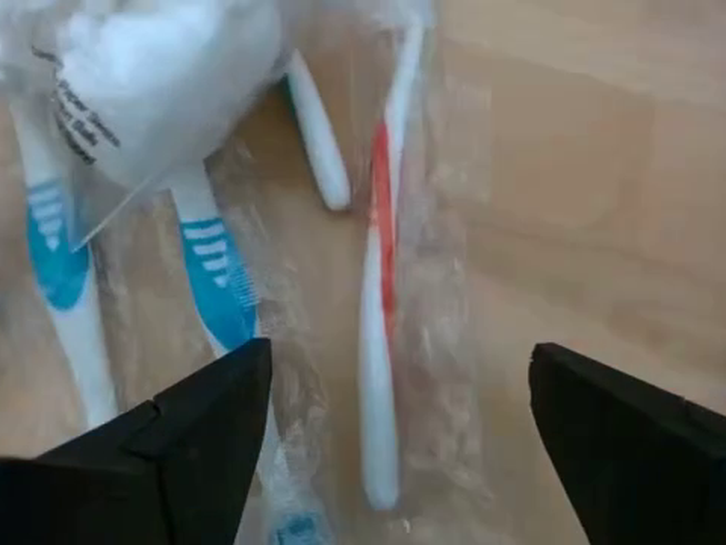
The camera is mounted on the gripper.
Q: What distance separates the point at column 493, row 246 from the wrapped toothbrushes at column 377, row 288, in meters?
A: The Euclidean distance from the point at column 493, row 246 to the wrapped toothbrushes at column 377, row 288 measures 0.032 m.
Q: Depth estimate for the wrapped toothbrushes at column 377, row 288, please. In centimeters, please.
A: Measured from the camera, the wrapped toothbrushes at column 377, row 288 is 11.9 cm away.
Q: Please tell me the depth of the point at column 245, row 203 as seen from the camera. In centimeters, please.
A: The point at column 245, row 203 appears at a camera distance of 13.4 cm.
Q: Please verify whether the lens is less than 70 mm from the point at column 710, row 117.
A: no
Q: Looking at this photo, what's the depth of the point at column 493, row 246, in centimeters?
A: The distance from the camera to the point at column 493, row 246 is 12.5 cm.
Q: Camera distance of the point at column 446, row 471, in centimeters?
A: In camera coordinates, the point at column 446, row 471 has a depth of 11.3 cm.
